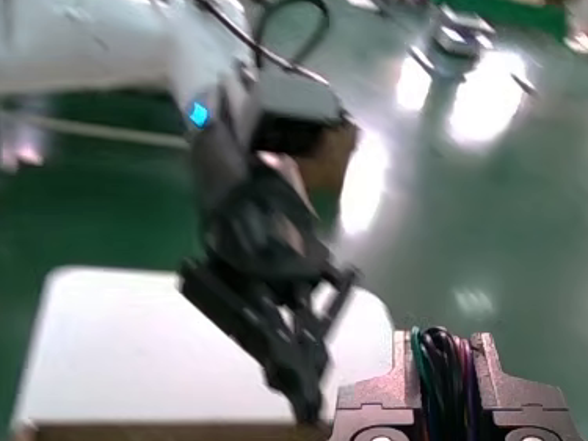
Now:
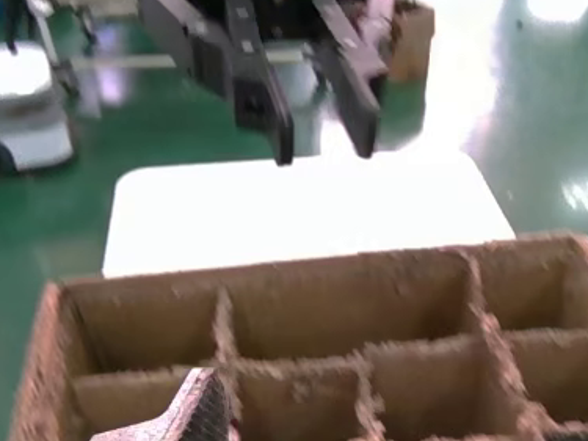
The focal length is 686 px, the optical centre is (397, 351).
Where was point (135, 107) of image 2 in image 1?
[52, 168]
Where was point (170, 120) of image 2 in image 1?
[88, 186]
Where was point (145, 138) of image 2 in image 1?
[57, 203]
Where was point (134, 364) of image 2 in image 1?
out of view
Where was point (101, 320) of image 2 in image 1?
out of view
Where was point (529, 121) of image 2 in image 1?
[433, 240]
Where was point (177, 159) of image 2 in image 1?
[91, 227]
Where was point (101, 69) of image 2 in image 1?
[21, 125]
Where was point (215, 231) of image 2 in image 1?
[142, 340]
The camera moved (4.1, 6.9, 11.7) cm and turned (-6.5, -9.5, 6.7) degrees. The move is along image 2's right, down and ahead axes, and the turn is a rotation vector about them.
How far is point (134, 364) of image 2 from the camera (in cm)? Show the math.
In image 1: out of view, so can't triangulate
Estimated depth ≈ 50.4 cm
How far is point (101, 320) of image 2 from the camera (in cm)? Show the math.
In image 1: out of view, so can't triangulate
Estimated depth ≈ 48.3 cm
